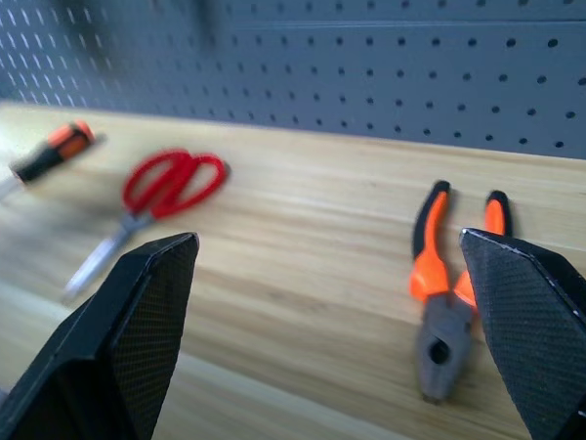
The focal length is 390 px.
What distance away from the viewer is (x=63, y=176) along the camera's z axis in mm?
400

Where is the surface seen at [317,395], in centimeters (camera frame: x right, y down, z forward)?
(1.3, 9.3, 20.2)

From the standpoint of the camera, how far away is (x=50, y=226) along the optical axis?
1.118 feet

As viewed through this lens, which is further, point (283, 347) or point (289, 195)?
point (289, 195)

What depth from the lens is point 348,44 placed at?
31.5 cm

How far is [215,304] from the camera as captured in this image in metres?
0.251

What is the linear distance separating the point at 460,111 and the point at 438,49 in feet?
0.180

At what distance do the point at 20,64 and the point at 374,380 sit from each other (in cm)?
58.4

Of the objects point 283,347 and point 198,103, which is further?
point 198,103

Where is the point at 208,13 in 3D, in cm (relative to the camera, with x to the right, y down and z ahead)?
(-7.7, -18.8, 34.7)

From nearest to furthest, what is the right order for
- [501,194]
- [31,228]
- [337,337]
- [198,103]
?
[337,337] < [501,194] < [31,228] < [198,103]

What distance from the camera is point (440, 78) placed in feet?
0.997

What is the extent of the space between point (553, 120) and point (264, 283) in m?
0.251

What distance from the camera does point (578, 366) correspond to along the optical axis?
0.062 m

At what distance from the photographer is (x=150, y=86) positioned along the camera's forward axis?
1.423 ft

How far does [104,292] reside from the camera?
2.68 inches

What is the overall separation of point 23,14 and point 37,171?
0.197 m

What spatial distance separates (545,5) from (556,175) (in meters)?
0.122

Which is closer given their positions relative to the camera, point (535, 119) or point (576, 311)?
point (576, 311)

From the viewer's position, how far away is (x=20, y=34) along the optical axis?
1.528ft

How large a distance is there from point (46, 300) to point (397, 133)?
1.037 feet

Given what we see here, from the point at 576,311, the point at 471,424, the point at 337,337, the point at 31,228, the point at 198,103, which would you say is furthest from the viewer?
the point at 198,103

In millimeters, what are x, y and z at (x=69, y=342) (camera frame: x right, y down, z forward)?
(-35, 19, 59)
